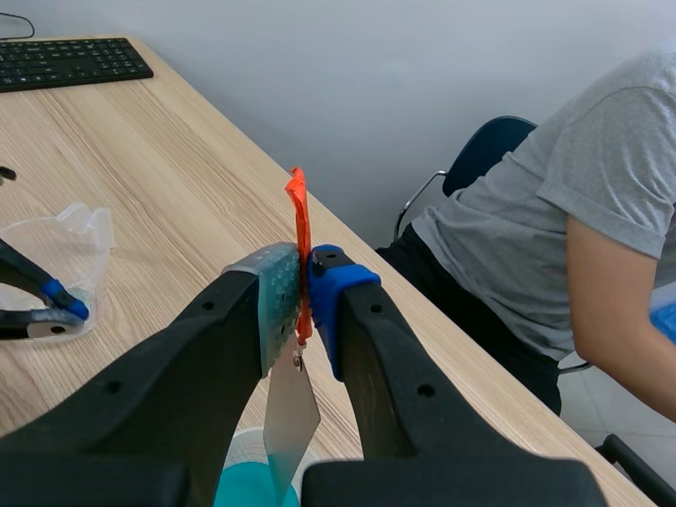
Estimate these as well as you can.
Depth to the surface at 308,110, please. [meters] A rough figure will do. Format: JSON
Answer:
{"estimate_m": 0.92}
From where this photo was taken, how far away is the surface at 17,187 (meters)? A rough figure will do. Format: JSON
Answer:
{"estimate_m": 0.49}
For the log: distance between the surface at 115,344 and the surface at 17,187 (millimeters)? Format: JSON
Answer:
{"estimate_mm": 254}
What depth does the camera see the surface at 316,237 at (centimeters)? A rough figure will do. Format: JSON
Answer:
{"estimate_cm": 57}
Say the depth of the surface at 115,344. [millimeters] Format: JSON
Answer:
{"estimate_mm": 395}
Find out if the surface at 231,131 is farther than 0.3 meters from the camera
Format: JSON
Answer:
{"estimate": true}
